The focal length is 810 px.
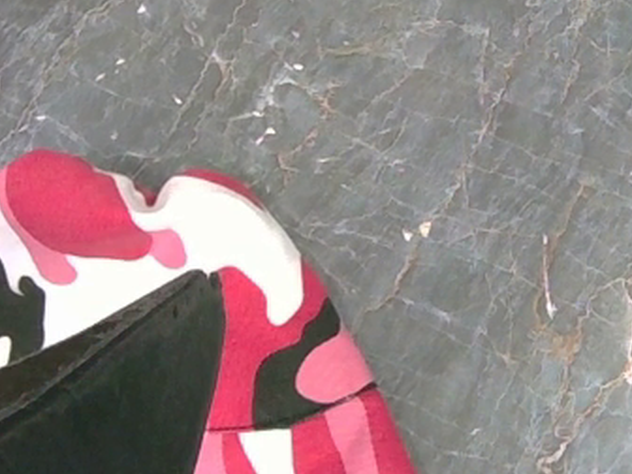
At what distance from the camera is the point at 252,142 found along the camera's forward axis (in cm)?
35.4

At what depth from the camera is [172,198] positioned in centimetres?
30.7

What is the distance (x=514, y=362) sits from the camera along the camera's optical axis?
31.6cm

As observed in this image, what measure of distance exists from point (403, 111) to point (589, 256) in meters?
0.100

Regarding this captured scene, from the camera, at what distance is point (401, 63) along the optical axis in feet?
1.153

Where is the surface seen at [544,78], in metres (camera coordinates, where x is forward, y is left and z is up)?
(0.339, -0.099, 0.069)

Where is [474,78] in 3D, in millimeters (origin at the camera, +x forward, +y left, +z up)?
(344, -69, 69)

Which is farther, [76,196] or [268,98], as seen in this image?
[268,98]

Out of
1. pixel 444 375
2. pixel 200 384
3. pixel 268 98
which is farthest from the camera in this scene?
pixel 268 98

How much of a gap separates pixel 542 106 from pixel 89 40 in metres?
0.202

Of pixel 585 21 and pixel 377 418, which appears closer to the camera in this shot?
pixel 377 418

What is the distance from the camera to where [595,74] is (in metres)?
0.336

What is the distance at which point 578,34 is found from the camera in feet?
1.118

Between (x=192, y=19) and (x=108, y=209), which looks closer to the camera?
(x=108, y=209)

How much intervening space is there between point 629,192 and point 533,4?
0.314 ft

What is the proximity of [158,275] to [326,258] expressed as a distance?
0.217 feet

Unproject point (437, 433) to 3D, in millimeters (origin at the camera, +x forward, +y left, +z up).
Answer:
(315, -48, -76)

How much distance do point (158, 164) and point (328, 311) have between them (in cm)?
10.2

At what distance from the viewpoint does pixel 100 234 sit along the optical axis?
30.2 cm

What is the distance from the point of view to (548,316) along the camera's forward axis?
31.7 centimetres

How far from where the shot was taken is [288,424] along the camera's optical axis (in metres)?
0.294

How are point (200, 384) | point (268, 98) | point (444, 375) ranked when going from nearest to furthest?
point (200, 384) → point (444, 375) → point (268, 98)

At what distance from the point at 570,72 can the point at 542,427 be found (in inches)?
5.90
